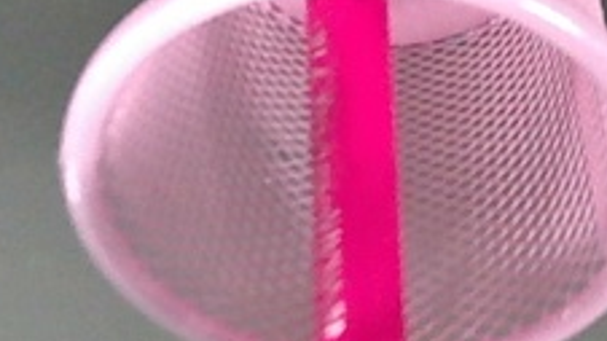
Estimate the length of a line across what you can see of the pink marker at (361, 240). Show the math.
Physical span: about 1.3 cm
Edge pixels: (320, 242), (400, 240)
Span in the image = sqrt((400 - 320)^2 + (242 - 240)^2) = 80 px
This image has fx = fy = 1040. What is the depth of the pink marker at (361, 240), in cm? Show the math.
Depth = focal length * physical span / span in the image = 1040 * 1.3 / 80 = 16.9 cm
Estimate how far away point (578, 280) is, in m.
0.174
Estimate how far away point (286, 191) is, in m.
0.207
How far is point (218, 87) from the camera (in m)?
0.208
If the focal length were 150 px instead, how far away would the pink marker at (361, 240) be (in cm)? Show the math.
Depth = focal length * physical span / span in the image = 150 * 1.3 / 80 = 2.4 cm
